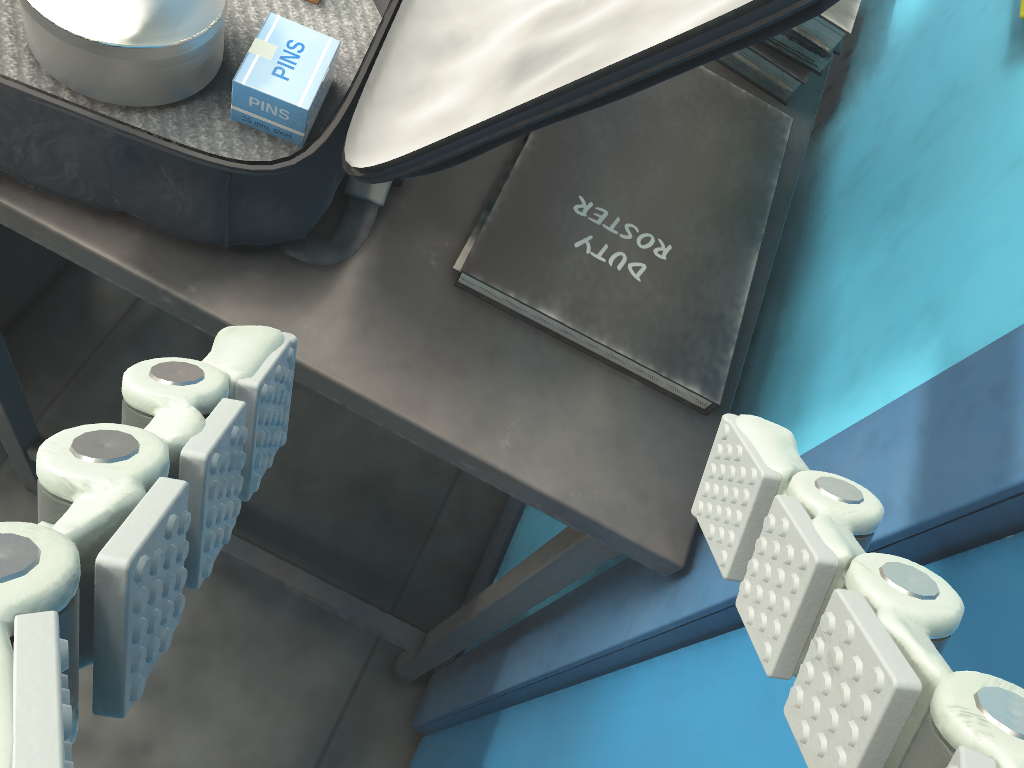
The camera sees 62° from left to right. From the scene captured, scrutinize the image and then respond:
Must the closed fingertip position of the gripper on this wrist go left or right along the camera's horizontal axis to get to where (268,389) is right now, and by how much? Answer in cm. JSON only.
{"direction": "left", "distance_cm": 3.8}

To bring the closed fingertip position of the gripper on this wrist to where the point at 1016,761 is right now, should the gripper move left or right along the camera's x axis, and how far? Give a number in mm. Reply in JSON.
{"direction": "right", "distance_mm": 53}

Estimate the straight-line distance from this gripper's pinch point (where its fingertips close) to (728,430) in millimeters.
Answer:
43

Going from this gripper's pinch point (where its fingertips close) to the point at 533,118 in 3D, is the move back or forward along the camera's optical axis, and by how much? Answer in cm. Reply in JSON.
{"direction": "forward", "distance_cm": 23.4}

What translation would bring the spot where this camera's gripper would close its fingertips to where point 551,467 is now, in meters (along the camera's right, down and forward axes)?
(0.027, 0.040, 0.393)

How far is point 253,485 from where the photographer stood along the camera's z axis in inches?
5.55

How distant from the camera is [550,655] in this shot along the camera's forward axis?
73.3cm

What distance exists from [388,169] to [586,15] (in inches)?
5.69

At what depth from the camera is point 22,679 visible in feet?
0.235

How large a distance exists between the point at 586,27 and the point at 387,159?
0.127 m

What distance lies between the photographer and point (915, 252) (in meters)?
0.496

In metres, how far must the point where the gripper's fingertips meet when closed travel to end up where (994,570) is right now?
0.264

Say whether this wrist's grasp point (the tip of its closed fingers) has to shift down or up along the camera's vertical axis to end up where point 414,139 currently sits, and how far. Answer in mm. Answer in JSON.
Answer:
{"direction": "up", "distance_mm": 149}

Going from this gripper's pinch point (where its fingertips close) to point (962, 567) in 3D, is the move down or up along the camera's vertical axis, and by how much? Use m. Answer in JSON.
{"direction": "down", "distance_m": 0.061}

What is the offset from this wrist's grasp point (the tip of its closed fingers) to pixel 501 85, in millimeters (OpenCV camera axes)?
(-4, -177, 315)

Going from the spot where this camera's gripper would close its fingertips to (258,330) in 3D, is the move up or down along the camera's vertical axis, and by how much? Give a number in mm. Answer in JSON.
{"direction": "up", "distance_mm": 23}

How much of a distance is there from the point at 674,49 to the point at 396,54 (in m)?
0.248

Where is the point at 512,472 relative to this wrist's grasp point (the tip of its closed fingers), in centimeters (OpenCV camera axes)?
(0.2, 4.2, 38.2)

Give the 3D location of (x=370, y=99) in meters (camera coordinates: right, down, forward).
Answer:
(-0.085, -0.170, 0.507)

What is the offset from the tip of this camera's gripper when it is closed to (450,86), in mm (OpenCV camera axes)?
(-35, -188, 349)
